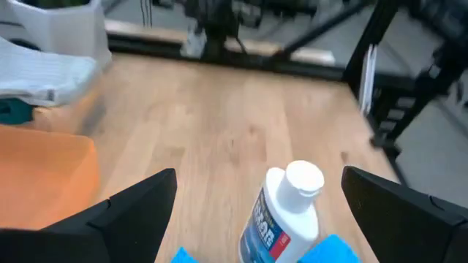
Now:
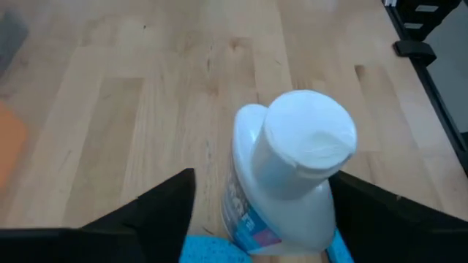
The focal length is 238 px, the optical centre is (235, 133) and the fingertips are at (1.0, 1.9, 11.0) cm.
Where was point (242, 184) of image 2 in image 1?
[270, 208]
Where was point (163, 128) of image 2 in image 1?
[197, 186]
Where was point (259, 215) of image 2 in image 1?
[279, 225]
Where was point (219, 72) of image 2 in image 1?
[240, 149]
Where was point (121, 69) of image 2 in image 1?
[169, 141]
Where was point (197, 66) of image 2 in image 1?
[224, 144]
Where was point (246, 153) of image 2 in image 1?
[271, 191]
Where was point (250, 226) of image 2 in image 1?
[269, 240]
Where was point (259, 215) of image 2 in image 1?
[279, 224]
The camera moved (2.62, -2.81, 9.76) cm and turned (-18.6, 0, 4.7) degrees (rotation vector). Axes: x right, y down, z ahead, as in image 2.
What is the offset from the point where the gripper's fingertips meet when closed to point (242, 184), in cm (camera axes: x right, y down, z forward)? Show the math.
Same point in image 1: (270, 208)
Lens distortion: small
Corrected for the turn = (270, 208) rotated by (18.6, 0, -4.7) degrees = (271, 126)
Shift in y = 126 - 184 = -58 px
Pixels from centre = 126 - 133 = -7 px
Depth = (focal length * move down - pixels from centre * move ahead) / shift = (238 * (-2.81) - (-7) * 9.76) / (-58) = (-668.78 - (-68.32)) / (-58) = -600.46 / (-58) = 10.4 cm
Right of the camera = (x - centre x) * depth / focal length = (242 - 235) * 10.4 / 238 = 0.3 cm
Down from the camera = (y - centre y) * depth / focal length = (184 - 133) * 10.4 / 238 = 2.2 cm
Offset = (right, down, depth) - fingertips = (0.3, 2.2, 10.4) - (1.0, 1.9, 11.0) = (-0.7, 0.3, -0.6) cm
If I closed now, would that point be between the fingertips? yes
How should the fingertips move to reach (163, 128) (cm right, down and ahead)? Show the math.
Same point in image 1: (197, 186)
Lens distortion: small
Corrected for the turn = (197, 186) rotated by (18.6, 0, -4.7) degrees = (199, 111)
Shift in x = 199 - 163 = 36 px
Pixels from centre = 199 - 235 = -36 px
Depth = (focal length * move right - pixels from centre * move ahead) / shift = (238 * 2.62 - (-36) * 9.76) / 36 = (623.56 - (-351.36)) / 36 = 974.92 / 36 = 27.1 cm
Right of the camera ≈ -8.3 cm
Down from the camera ≈ -0.7 cm
Offset = (right, down, depth) - fingertips = (-8.3, -0.7, 27.1) - (1.0, 1.9, 11.0) = (-9.3, -2.6, 16.1) cm
If I closed now, would that point be between the fingertips? no
